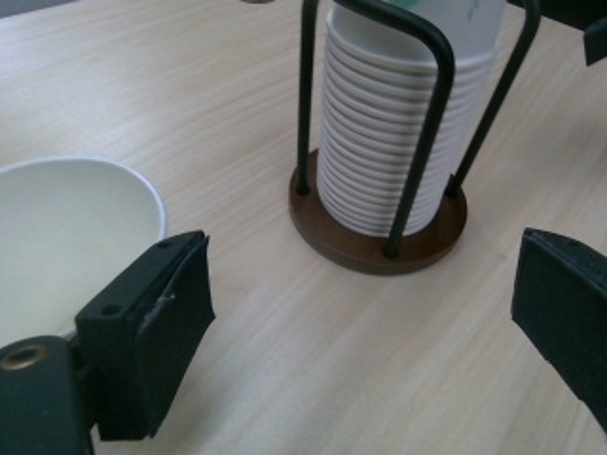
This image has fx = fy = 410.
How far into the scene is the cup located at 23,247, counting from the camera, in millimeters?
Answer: Looks like 153 millimeters.
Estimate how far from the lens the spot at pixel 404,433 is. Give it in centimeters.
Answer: The camera is 17.0 centimeters from the spot at pixel 404,433.
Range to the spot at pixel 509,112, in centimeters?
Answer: Around 33.6 centimeters.
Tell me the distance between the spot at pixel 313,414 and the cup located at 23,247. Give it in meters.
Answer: About 0.129 meters apart.
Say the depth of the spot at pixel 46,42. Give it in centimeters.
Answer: Depth: 35.3 centimeters.
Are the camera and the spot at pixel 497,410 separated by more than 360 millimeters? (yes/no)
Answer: No
